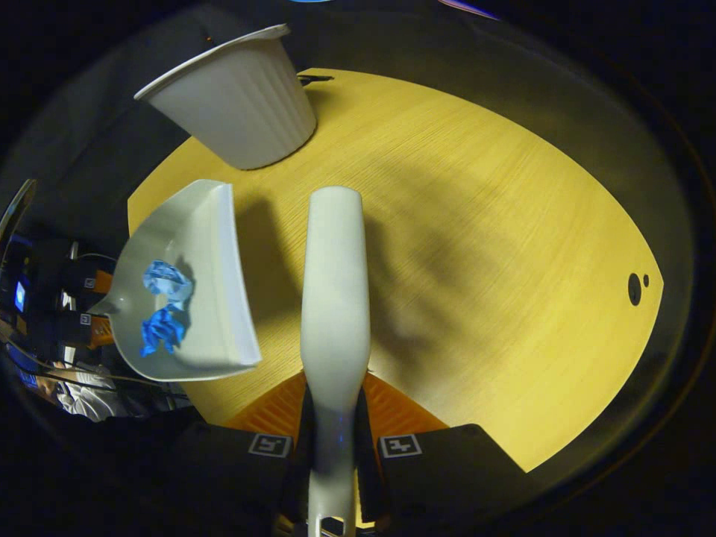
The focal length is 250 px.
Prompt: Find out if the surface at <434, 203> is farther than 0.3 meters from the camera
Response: no

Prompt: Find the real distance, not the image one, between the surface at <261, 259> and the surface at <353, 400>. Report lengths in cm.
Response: approx. 16.6 centimeters

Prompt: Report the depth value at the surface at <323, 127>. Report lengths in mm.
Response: approx. 233 millimeters

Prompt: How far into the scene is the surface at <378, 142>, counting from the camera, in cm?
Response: approx. 21.2 centimeters

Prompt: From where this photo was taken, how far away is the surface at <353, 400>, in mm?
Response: approx. 98 millimeters

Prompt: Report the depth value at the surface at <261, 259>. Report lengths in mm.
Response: approx. 211 millimeters

